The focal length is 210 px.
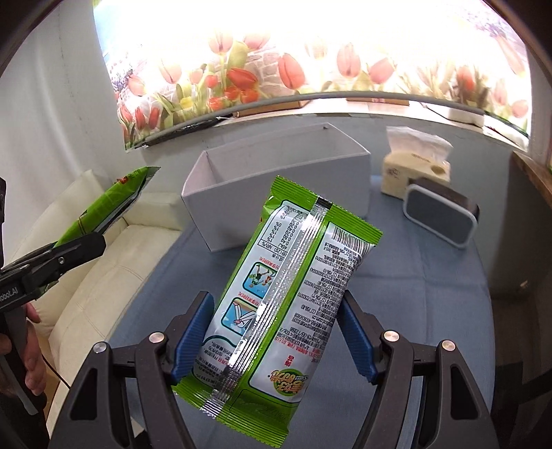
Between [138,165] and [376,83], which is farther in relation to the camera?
[138,165]

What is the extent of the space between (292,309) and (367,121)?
525mm

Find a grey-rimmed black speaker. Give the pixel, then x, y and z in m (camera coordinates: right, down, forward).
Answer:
(442, 218), at (0.267, -0.033, 0.254)

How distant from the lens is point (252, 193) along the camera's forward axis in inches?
11.62

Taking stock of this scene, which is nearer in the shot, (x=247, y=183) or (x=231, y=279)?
(x=231, y=279)

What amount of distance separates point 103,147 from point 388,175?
1.381 meters

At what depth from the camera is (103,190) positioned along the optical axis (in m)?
0.946

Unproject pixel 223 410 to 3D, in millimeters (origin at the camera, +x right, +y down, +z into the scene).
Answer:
(-24, 84, 77)

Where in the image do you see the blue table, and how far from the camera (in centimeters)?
(431, 294), 21.4 centimeters

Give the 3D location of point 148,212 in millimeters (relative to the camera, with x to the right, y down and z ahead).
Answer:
(-623, -135, 942)

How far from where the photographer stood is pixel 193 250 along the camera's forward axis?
1.240 ft

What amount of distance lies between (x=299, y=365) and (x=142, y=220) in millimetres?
1205

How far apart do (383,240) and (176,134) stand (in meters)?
0.735

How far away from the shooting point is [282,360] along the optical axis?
0.088 metres

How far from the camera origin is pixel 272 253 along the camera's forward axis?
0.113 metres

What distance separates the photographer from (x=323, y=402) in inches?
6.48

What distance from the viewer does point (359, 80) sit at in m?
0.368

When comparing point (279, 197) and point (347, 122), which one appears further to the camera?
point (347, 122)

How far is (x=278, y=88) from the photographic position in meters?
0.439

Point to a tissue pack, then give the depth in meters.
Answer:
(417, 166), 0.297 meters
